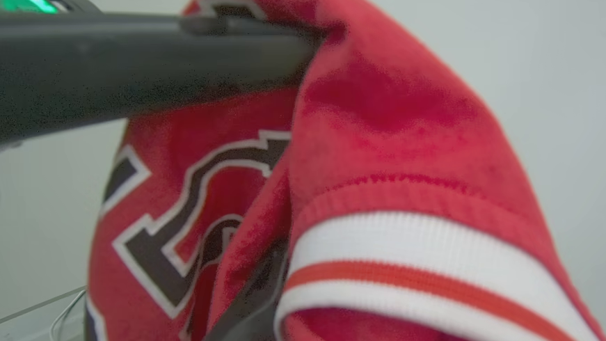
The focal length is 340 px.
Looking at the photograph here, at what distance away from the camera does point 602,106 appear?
18.78 inches

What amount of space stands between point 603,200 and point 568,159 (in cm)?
8.8

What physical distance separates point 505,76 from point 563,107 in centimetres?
11.6

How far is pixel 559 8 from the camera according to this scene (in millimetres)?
511

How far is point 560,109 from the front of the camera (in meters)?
0.529

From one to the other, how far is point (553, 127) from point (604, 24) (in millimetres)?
161

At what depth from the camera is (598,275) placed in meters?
0.507

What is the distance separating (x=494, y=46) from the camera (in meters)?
0.607

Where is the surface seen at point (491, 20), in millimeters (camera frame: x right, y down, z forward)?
(331, -266, 603)

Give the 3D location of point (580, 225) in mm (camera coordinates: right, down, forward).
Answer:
(483, 88, 523)

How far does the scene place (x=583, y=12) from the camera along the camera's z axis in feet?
1.586

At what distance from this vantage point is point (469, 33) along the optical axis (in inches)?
25.34

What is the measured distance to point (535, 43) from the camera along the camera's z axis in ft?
1.797

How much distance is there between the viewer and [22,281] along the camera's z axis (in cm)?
57.9

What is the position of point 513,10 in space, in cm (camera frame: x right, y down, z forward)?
(35.2, -27.0, 56.8)
